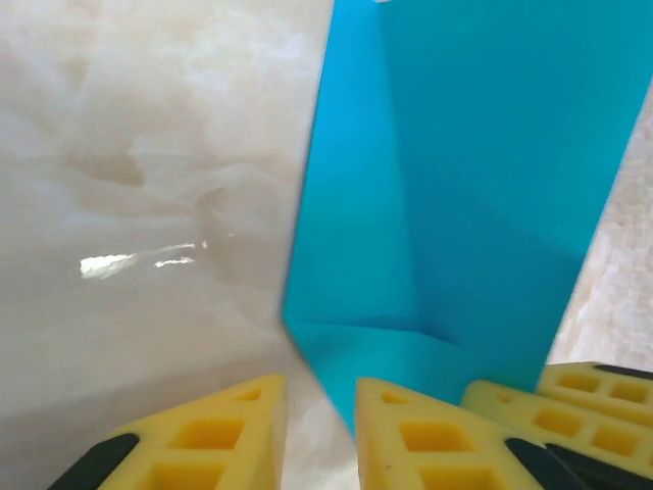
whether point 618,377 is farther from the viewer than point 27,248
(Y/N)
Y
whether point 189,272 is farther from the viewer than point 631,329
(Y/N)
N
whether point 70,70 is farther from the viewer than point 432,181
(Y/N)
N
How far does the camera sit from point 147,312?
0.082 m
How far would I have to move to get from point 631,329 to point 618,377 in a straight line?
0.262 m
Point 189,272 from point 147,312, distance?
0.012 m
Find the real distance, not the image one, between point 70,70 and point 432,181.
0.093 m
